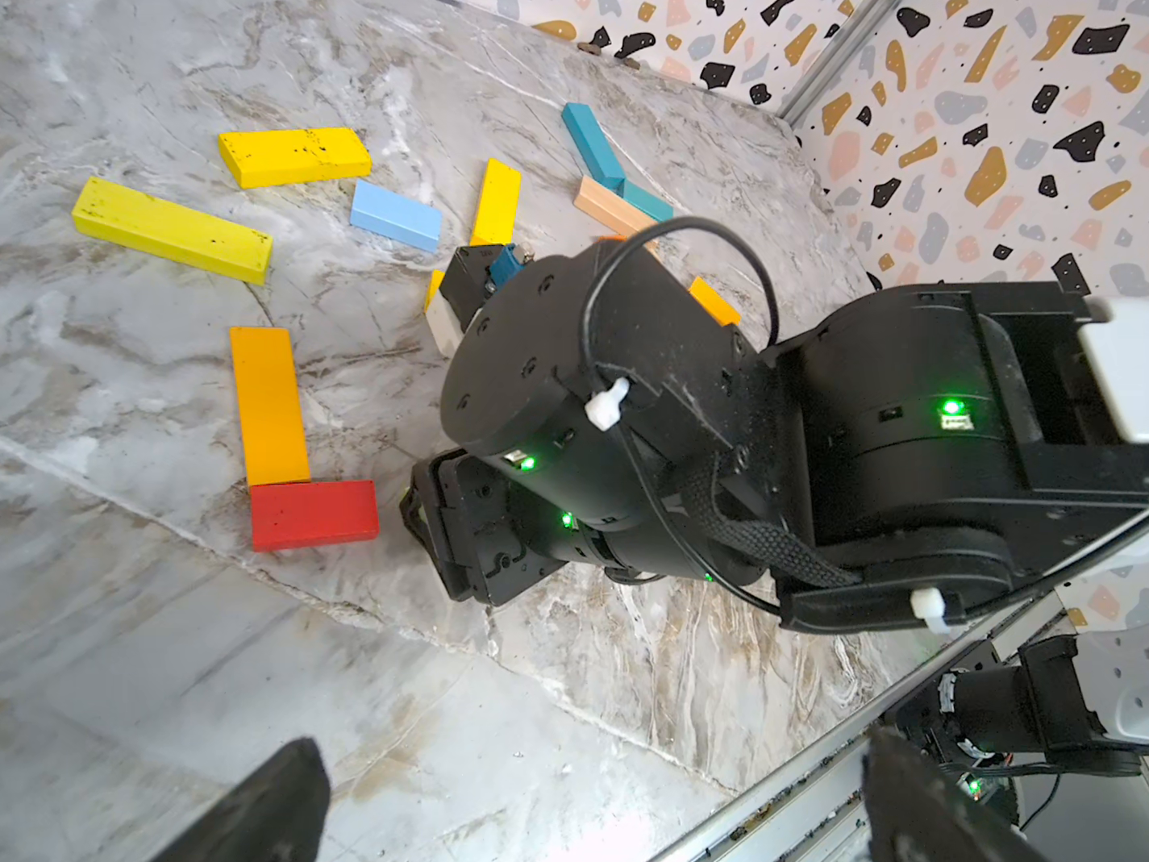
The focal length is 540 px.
Width-wise, the red block seen at (303, 514) comes in at 32 mm.
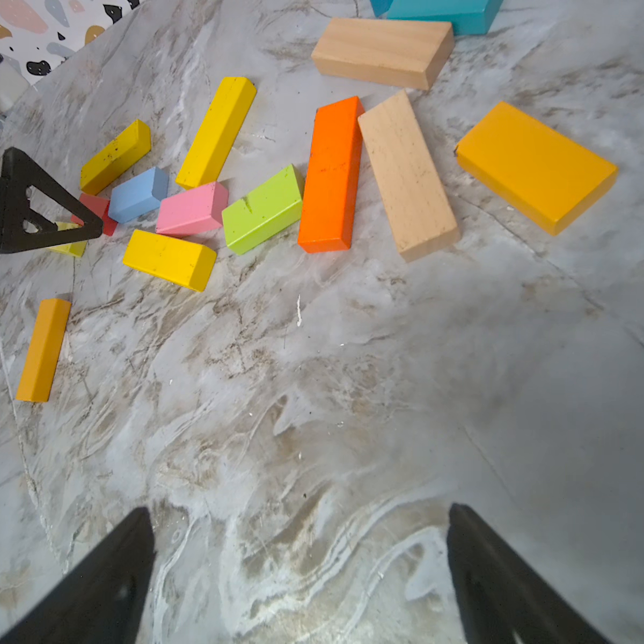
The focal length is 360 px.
Width-wise, the orange bar seen at (333, 175) comes in at 31 mm.
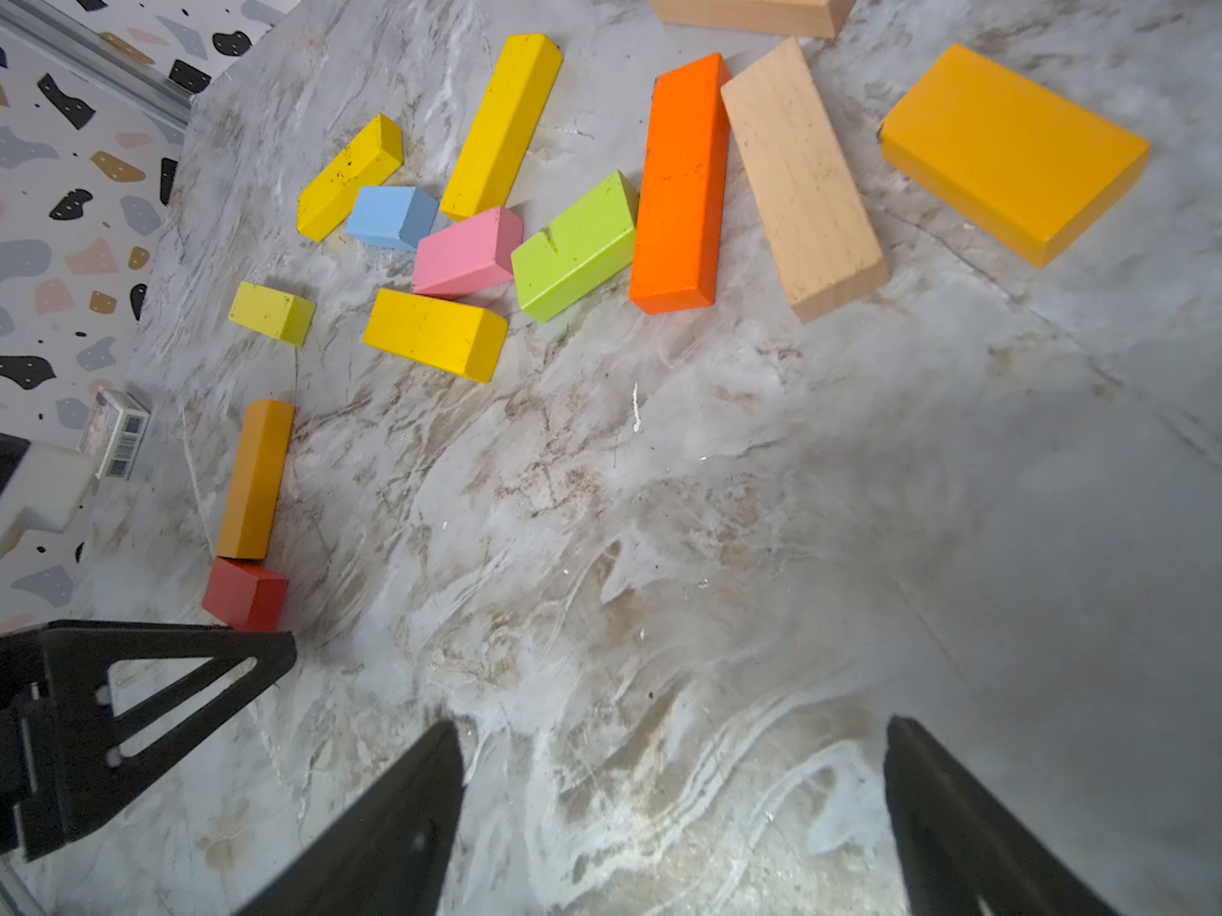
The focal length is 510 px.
Width-wise, the orange block seen at (679, 220) comes in at 31 mm.
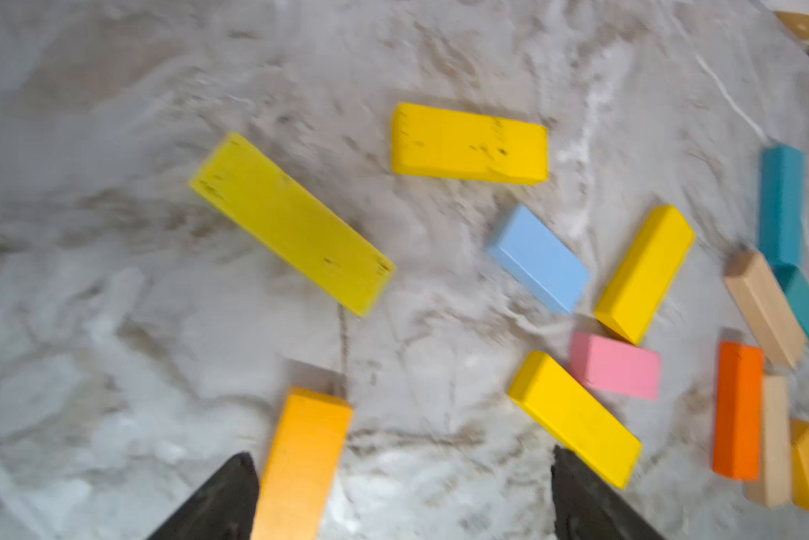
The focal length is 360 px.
Width-wise, the long orange block seen at (739, 363) comes in at 33 mm.
